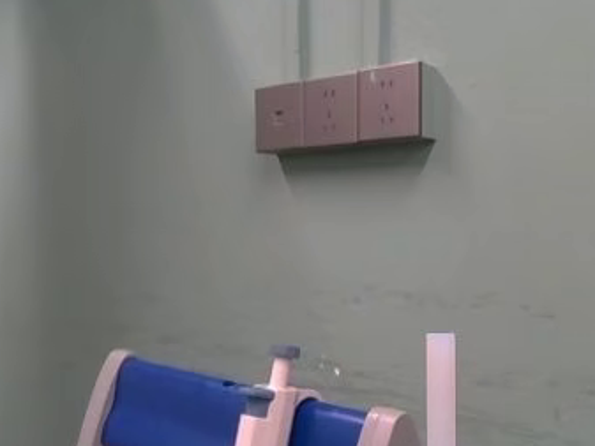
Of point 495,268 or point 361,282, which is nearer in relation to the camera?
point 495,268

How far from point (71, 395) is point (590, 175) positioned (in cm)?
100.7

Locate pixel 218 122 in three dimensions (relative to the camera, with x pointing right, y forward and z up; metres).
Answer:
(-0.112, 1.054, 0.146)

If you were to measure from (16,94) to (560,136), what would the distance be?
3.642ft

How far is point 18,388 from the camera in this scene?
1433mm

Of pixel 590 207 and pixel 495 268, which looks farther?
pixel 495 268

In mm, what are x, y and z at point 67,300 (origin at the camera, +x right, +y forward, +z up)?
(-408, 1314, -142)

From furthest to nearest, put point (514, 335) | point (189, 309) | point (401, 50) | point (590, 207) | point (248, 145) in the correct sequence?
point (189, 309) > point (248, 145) > point (401, 50) > point (514, 335) > point (590, 207)

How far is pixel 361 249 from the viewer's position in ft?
2.851

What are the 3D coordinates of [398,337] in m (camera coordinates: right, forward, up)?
(0.122, 0.827, -0.139)

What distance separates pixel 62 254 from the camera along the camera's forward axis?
1.329 meters

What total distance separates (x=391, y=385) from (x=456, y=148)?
0.965 ft

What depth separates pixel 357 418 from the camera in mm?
392

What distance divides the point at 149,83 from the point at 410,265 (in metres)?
0.570

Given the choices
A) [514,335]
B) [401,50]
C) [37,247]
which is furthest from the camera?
[37,247]

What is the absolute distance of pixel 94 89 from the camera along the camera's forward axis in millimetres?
1267

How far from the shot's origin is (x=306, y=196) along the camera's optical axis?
93.2 centimetres

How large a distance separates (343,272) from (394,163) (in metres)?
0.155

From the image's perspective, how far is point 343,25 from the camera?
0.899 m

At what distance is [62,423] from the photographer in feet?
4.343

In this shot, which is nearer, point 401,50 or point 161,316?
point 401,50

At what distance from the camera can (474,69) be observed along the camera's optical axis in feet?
2.526

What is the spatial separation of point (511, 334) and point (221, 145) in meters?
0.520
